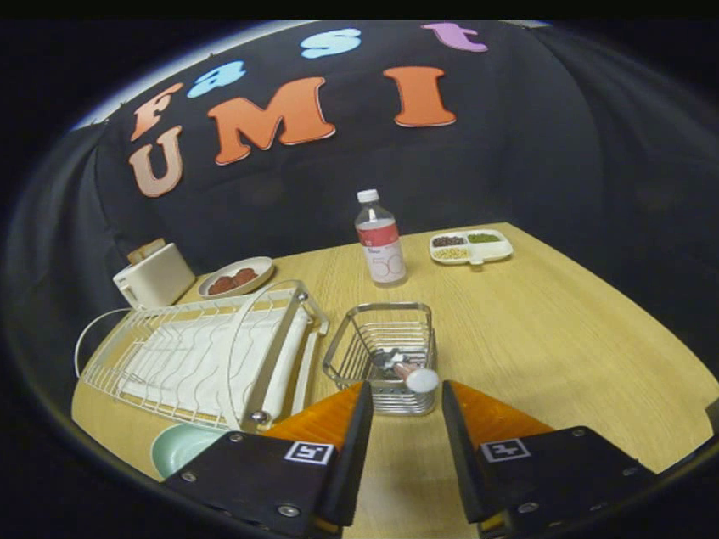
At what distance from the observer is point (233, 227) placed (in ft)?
2.317

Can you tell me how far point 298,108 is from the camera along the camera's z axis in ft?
1.794

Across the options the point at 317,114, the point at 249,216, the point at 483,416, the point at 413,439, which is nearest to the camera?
the point at 483,416

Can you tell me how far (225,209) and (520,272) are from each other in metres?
0.716

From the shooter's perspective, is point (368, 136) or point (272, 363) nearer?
point (272, 363)

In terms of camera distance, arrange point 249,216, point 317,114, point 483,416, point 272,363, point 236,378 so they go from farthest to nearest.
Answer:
point 249,216
point 317,114
point 236,378
point 272,363
point 483,416

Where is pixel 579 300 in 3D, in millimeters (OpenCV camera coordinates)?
(303, 44, 296)

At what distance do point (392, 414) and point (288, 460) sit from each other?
175 millimetres

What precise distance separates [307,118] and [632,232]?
3.078ft

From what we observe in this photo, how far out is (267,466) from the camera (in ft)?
0.201

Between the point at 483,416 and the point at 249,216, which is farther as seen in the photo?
the point at 249,216

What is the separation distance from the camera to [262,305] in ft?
1.489

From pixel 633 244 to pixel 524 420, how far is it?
85.5cm

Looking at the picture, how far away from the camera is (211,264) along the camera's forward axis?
0.765 metres

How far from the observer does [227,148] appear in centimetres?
60.0

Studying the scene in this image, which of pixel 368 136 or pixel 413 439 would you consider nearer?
pixel 413 439

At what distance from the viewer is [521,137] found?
529 mm

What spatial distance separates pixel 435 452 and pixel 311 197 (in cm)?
63.7

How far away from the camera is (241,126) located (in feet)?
1.868

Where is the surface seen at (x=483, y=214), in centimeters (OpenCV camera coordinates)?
(30.9, -16.7, 64.5)

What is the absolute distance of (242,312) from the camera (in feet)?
0.680

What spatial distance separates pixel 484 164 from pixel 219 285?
0.698m

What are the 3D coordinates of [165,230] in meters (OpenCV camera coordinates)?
(-0.619, -0.154, 0.720)
